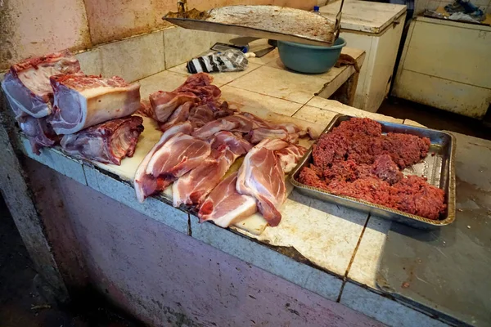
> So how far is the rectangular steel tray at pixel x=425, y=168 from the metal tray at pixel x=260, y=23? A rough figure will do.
22 inches
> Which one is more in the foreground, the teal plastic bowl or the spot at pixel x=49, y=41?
the spot at pixel x=49, y=41
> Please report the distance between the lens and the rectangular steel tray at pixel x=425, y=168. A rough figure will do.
47 inches
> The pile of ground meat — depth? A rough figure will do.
45 inches
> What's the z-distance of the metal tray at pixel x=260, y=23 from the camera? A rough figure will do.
46 inches
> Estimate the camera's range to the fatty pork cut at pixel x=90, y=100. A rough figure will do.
45 inches
